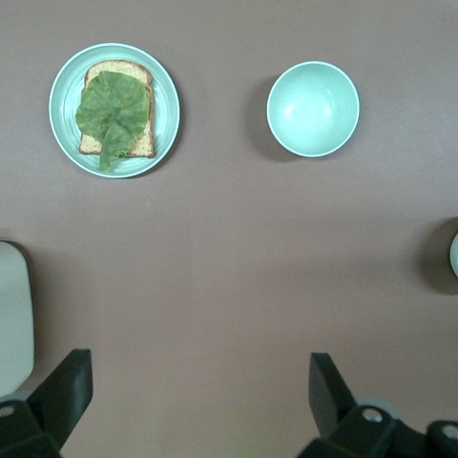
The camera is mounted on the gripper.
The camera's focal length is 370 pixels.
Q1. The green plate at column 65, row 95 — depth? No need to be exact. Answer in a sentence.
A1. The depth of the green plate at column 65, row 95 is 56 centimeters.

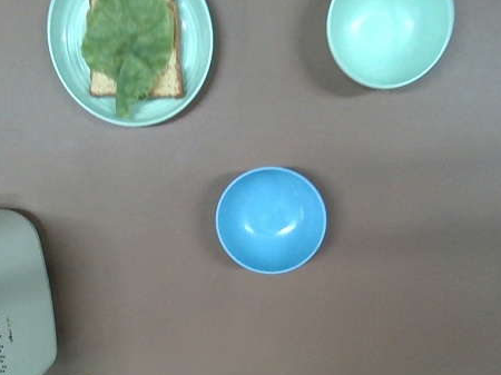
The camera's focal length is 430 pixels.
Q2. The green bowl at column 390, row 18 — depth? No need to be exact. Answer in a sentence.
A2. The depth of the green bowl at column 390, row 18 is 50 centimeters.

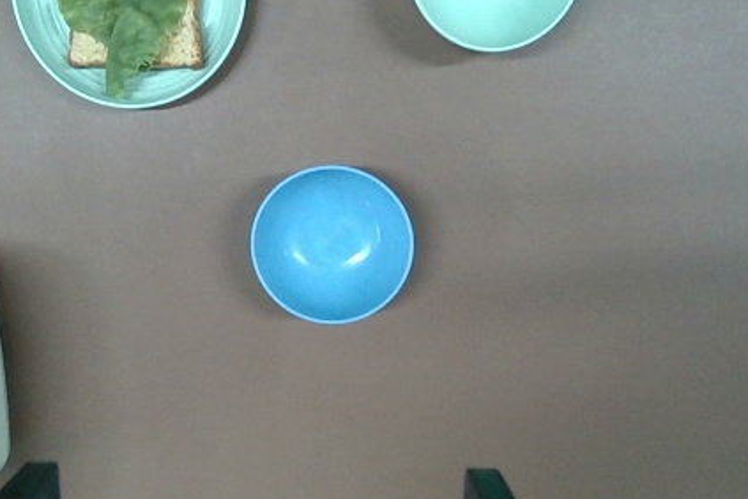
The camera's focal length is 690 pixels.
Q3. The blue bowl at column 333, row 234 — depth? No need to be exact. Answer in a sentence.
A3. The depth of the blue bowl at column 333, row 234 is 61 centimeters.

